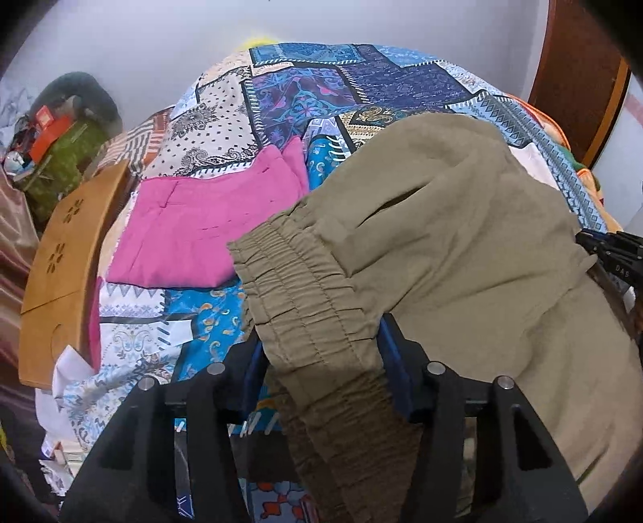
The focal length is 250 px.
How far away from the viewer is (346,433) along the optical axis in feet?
0.273

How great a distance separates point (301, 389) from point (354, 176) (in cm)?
13.7

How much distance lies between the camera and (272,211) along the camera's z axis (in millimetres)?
217

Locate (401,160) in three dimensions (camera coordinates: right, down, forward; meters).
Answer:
(0.057, -0.072, 0.164)

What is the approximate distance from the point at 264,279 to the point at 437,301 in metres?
0.091

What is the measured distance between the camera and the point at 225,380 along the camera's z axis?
70 mm

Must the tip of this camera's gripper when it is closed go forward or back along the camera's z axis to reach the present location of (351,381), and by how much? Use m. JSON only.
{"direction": "back", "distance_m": 0.039}

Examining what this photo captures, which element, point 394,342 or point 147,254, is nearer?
point 394,342

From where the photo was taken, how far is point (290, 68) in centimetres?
38.0

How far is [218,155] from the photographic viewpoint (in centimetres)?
33.1

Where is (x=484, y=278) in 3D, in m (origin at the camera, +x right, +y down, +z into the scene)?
(0.091, 0.010, 0.117)

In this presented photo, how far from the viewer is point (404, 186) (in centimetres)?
14.7

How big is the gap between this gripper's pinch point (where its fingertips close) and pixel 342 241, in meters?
0.046

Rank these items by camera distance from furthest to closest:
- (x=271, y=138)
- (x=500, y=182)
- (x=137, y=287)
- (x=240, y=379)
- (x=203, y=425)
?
(x=271, y=138), (x=137, y=287), (x=500, y=182), (x=240, y=379), (x=203, y=425)

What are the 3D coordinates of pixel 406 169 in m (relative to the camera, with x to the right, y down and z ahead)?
(0.058, -0.062, 0.157)

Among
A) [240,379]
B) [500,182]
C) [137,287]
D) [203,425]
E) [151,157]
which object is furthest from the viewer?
[151,157]

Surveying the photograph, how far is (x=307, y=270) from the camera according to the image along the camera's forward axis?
12.8 centimetres

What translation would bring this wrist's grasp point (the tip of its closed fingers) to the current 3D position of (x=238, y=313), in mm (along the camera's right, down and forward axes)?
(-66, 8, 53)

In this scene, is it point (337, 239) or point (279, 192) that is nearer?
point (337, 239)

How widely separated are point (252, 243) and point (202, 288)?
112mm

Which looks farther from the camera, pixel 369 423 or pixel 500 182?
pixel 500 182

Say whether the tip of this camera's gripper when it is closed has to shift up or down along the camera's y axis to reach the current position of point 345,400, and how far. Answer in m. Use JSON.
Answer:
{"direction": "down", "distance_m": 0.023}

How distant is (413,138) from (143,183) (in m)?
0.373

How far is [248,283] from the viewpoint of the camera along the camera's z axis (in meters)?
0.129

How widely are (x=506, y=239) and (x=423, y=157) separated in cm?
8.4

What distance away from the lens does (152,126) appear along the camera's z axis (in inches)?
21.74

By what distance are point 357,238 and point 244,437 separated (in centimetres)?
13.0
